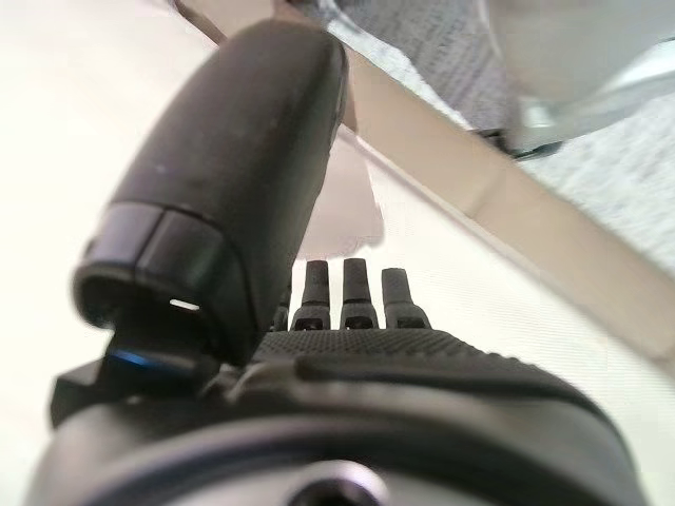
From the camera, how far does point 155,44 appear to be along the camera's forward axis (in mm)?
292
